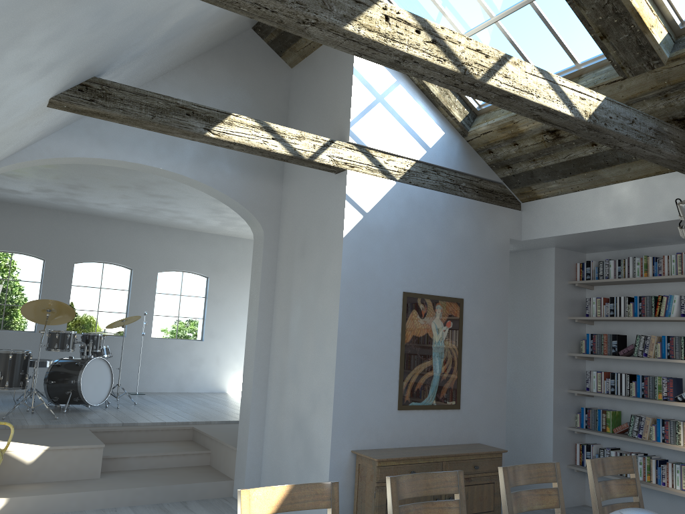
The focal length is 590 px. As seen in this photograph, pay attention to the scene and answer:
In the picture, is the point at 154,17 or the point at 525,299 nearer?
the point at 154,17

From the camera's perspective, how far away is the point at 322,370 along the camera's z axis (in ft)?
16.8

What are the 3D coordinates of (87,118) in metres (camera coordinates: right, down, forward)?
(-2.26, -1.23, 5.27)

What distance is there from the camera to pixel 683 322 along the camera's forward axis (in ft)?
19.1

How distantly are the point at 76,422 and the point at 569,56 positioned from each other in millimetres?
6313

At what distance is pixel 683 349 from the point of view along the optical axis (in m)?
5.62

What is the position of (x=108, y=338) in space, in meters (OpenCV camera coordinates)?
(-3.96, 1.38, 10.06)

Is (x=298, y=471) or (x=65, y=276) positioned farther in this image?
(x=65, y=276)

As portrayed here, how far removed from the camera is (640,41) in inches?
164

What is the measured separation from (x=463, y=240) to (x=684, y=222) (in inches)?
74.5

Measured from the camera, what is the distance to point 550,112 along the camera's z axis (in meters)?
3.70

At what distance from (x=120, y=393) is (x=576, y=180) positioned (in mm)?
7930

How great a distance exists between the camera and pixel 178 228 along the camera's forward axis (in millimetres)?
10856

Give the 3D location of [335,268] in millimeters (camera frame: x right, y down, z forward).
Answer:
(-61, 95, 5132)

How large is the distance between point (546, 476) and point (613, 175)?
3.09 metres

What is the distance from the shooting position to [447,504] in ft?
9.60

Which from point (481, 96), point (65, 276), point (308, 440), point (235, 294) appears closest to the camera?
point (481, 96)

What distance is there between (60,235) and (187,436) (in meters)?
4.60

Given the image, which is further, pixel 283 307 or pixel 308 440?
pixel 283 307

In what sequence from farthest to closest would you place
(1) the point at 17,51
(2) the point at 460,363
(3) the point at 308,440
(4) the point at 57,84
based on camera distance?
(2) the point at 460,363
(3) the point at 308,440
(4) the point at 57,84
(1) the point at 17,51

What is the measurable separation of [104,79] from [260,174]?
79.3 inches

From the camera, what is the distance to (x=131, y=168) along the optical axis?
5.65 meters

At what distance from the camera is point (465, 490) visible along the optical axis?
513cm
